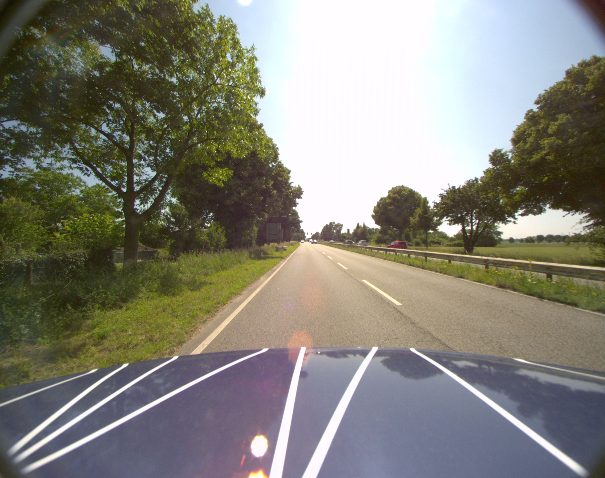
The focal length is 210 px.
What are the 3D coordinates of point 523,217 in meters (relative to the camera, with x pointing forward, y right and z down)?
(20.40, 21.08, -2.32)

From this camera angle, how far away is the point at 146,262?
8.67 m

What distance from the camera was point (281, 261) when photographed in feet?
53.2

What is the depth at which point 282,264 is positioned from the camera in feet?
47.1

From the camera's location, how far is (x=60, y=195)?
28.2 meters

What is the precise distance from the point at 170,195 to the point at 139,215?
5.10 feet

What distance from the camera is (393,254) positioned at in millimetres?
17367

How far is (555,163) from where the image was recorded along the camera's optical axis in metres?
13.5

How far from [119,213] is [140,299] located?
16.8 ft

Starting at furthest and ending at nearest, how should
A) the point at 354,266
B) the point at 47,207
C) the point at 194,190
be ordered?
the point at 47,207 > the point at 194,190 > the point at 354,266

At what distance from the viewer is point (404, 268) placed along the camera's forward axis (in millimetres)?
11433

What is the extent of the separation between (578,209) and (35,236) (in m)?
39.9

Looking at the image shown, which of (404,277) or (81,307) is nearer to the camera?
(81,307)

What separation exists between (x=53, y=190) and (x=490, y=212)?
5043cm

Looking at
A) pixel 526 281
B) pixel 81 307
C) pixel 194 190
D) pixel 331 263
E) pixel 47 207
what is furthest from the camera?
pixel 47 207

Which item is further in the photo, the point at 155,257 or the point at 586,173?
the point at 155,257

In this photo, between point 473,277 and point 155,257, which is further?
point 155,257

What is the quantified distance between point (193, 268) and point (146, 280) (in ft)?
6.17

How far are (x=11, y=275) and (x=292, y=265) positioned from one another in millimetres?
13724

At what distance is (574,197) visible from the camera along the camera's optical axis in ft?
49.7

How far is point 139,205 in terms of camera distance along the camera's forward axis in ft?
29.7

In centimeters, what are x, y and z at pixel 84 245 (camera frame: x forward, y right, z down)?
(1425, -1471, 27)

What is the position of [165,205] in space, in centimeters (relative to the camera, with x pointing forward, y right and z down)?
(926, -604, -156)
